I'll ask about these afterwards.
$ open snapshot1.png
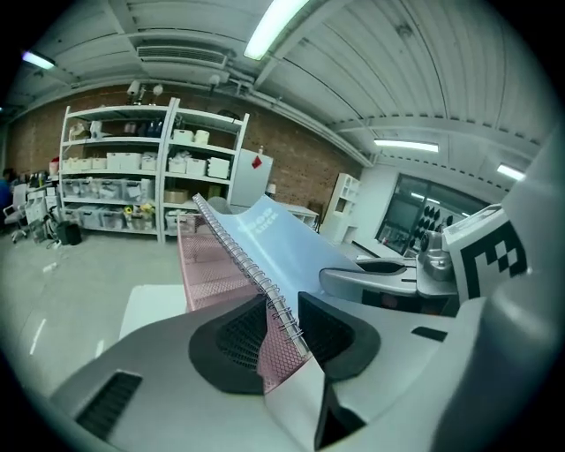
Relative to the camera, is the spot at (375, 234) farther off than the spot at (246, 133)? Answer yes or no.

Yes

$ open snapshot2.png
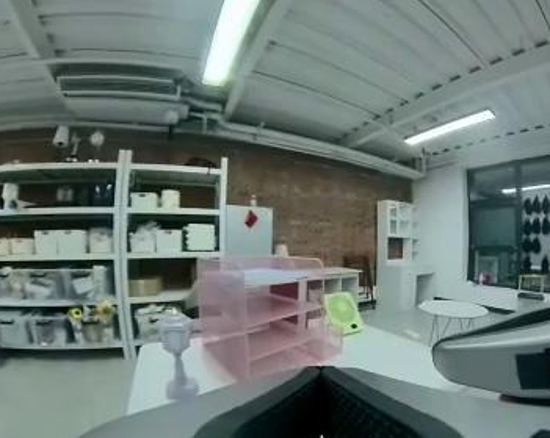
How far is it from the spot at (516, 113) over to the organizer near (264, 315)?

Approximately 3.94 metres.

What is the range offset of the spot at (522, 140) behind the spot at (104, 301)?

Around 0.52 metres, I think.

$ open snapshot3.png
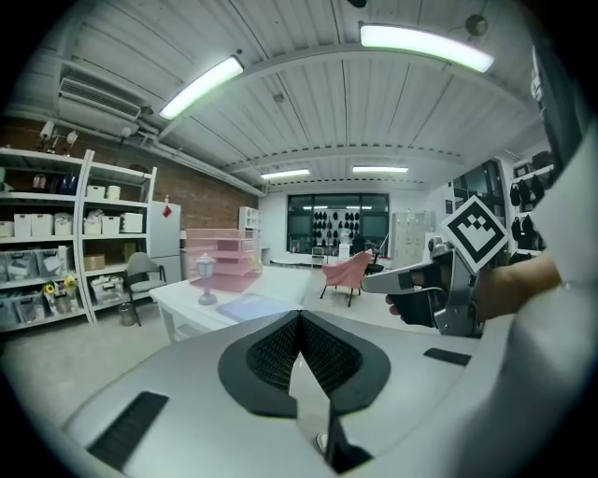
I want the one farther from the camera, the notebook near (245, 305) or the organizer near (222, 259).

The organizer is the more distant one.

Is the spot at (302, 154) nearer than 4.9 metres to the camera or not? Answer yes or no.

Yes

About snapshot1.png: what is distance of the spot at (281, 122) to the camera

Roughly 2.28 metres from the viewpoint.

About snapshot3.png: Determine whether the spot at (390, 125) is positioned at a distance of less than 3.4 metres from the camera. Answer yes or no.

Yes

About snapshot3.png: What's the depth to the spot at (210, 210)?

Approximately 3.23 metres.

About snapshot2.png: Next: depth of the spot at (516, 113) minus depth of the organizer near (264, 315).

About 1.57 metres further away.

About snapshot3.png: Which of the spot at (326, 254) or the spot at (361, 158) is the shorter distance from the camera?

That's the spot at (361, 158).

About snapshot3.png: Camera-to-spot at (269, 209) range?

About 5.08 metres from the camera.

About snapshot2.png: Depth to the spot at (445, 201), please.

I'd estimate 3.76 metres.

